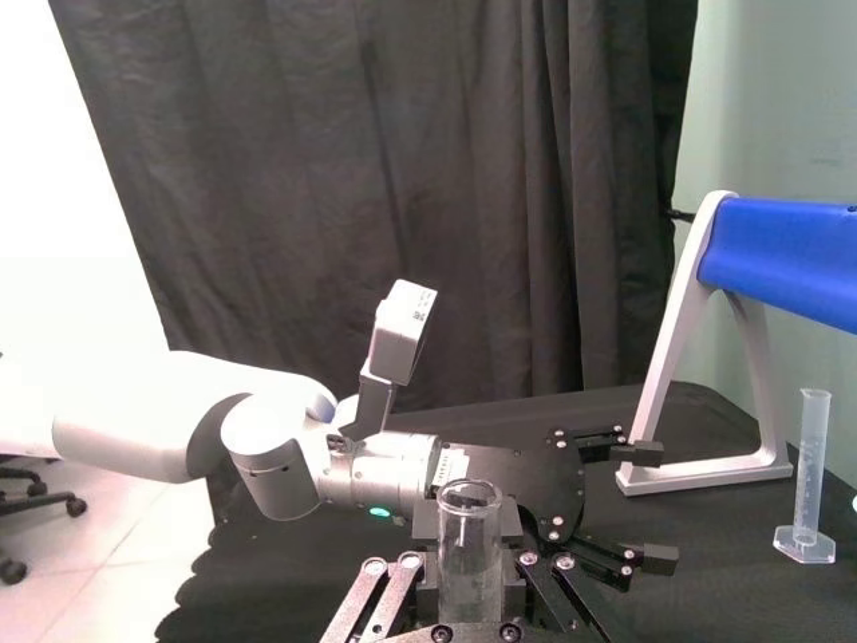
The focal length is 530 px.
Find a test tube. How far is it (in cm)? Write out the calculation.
Location: (798, 541)
Endpoints: (804, 389), (804, 563)
Size in pixels = 563 - 389 = 174 px
Physical size ~ 13.7 cm
Distance = focal length * physical size / size in pixels = 530 * 13.7 / 174 = 41.7 cm
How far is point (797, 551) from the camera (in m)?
0.41
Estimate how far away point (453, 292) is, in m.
1.21
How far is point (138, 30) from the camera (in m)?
1.17
